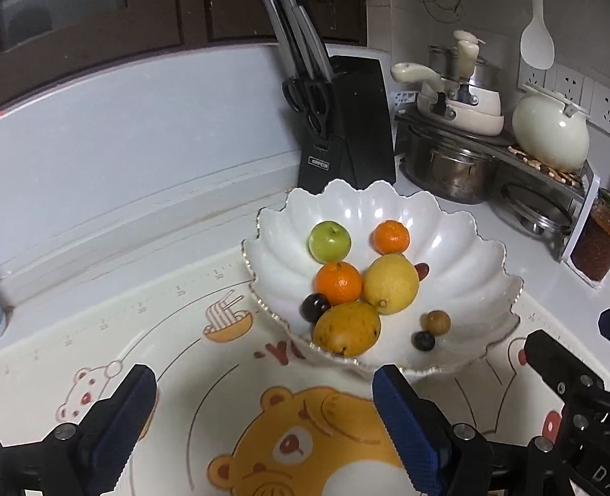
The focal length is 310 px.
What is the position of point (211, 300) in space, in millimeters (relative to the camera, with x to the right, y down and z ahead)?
(-101, 57, 326)

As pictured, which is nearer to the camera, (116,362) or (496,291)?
(116,362)

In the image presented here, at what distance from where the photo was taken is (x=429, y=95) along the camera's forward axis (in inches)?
19.33

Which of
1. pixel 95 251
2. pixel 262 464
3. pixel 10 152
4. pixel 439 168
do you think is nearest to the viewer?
pixel 262 464

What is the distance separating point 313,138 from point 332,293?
0.876ft

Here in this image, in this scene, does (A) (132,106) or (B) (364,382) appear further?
(A) (132,106)

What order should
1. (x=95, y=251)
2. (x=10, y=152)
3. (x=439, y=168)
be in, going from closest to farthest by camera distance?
1. (x=10, y=152)
2. (x=95, y=251)
3. (x=439, y=168)

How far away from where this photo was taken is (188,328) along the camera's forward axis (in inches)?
11.53

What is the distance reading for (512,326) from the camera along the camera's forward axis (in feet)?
0.695

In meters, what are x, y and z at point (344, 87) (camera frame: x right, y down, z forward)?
(0.057, -0.211, 0.370)

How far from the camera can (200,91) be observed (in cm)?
37.2

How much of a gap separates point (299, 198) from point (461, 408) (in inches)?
11.48

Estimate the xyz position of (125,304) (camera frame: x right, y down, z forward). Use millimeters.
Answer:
(-207, 62, 314)

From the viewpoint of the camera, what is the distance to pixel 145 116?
1.119 ft

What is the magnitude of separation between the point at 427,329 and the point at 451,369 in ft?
0.292

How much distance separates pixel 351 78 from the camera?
37.1cm

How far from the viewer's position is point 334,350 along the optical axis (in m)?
0.233

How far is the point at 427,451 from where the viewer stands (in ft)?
0.220

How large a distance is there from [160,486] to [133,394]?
163 mm

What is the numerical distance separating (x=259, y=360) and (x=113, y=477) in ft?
0.705

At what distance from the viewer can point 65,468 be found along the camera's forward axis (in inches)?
1.69

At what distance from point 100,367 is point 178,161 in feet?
0.956

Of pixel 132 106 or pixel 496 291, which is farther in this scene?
pixel 132 106
